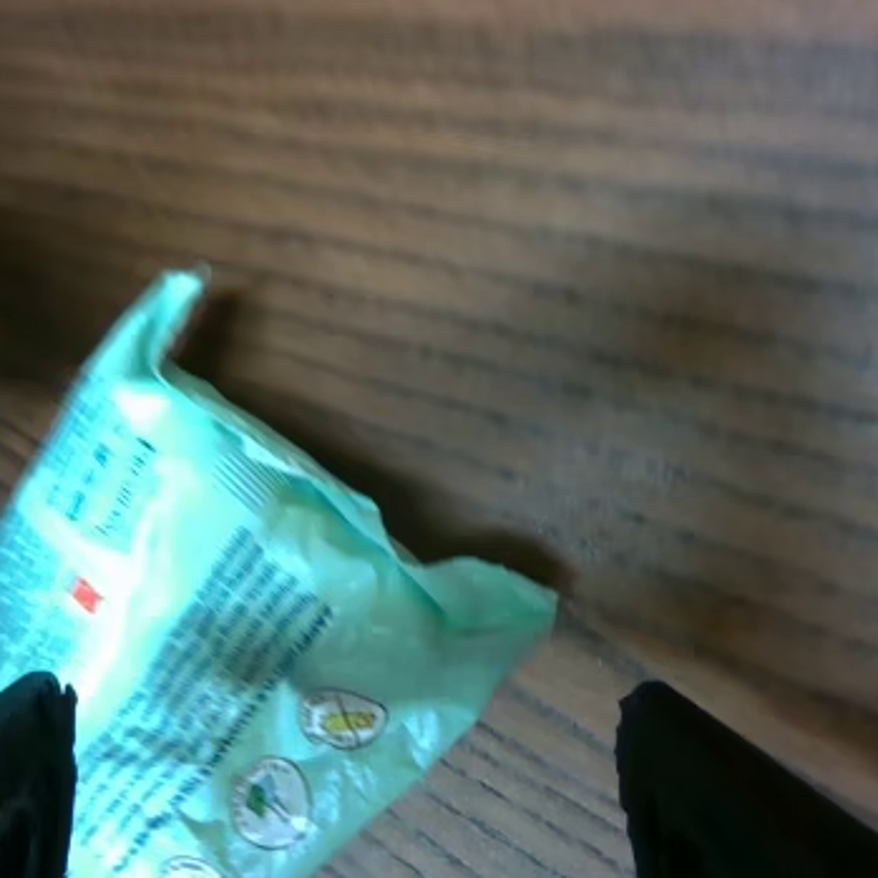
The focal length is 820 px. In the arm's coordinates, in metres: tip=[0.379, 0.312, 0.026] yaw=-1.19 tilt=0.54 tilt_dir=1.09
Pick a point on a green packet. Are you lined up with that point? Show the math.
Green packet: at (285, 662)
Where the gripper would land: (404, 682)
Error right in the image: about -0.017 m
Error up in the image: about 0.001 m
Image right, in the arm's axes = (cos(yaw), sin(yaw)) = (cos(-1.19), sin(-1.19)) = (0.372, -0.928)
Image up, in the arm's axes = (-sin(yaw), cos(yaw)) = (0.928, 0.372)
Move = error right * image right + error up * image up = -0.017 * (0.372, -0.928) + 0.001 * (0.928, 0.372) = (-0.005, 0.016) m
Goal = tip + move = (0.379, 0.312) + (-0.005, 0.016) = (0.374, 0.328) m
Length of the move = sqrt((-0.005)^2 + 0.016^2) = 0.017 m
Lined up (within 0.02 m)? 0.017 < 0.02, so yes
